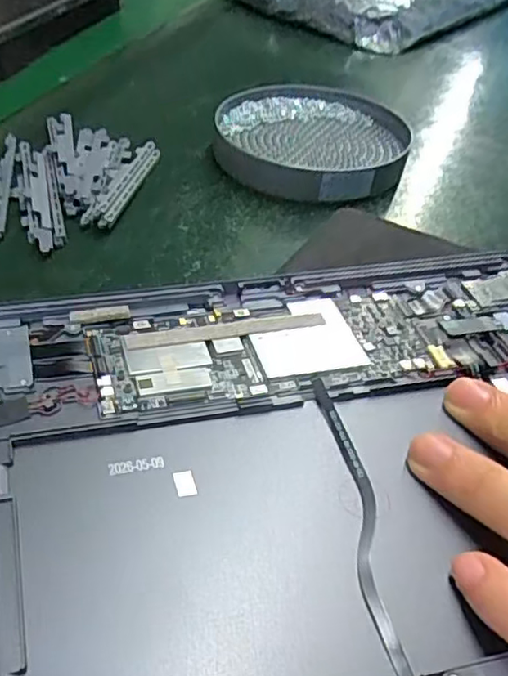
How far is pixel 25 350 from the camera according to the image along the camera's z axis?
0.20 meters

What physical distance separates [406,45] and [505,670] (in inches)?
21.31

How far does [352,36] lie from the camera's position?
0.57 m

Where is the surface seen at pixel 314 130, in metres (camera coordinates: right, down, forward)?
(0.035, -0.126, 0.417)

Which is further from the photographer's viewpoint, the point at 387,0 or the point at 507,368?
the point at 387,0

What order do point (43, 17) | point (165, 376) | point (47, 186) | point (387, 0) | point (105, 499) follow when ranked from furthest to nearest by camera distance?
point (387, 0) > point (43, 17) > point (47, 186) > point (165, 376) > point (105, 499)

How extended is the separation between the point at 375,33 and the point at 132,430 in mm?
493

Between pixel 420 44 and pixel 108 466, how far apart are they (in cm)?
52.7

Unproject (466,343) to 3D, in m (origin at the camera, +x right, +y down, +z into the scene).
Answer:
(0.078, 0.005, 0.238)

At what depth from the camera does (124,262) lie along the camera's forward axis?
0.974ft

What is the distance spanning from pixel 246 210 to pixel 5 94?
22.2cm

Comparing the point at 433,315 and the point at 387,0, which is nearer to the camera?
the point at 433,315

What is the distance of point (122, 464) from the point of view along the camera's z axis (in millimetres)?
175

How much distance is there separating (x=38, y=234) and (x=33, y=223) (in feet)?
0.03

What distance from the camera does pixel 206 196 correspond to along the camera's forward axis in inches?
13.89

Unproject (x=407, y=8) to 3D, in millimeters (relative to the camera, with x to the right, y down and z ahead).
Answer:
(125, -269, 587)

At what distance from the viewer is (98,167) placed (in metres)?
0.35

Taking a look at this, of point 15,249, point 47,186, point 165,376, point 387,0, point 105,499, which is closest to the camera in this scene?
point 105,499

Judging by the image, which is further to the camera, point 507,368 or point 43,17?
point 43,17

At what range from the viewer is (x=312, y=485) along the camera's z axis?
180 mm

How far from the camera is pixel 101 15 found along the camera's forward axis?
1.878ft

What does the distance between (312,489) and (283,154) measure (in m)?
0.26

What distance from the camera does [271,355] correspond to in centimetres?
21.9
